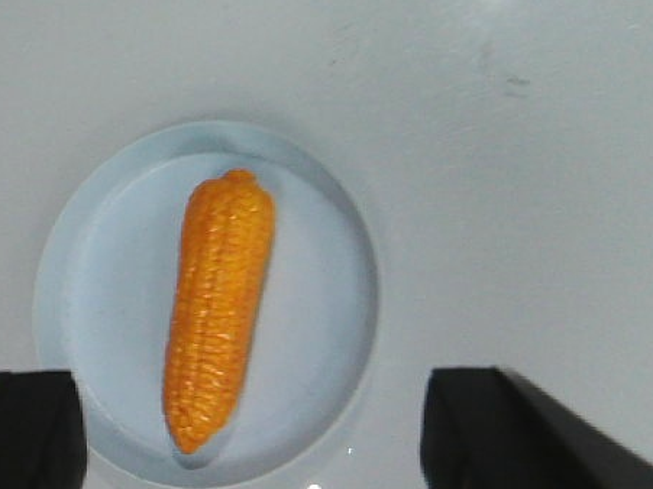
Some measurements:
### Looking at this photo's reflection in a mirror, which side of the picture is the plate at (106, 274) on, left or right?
Right

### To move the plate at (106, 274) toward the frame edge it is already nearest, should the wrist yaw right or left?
Right

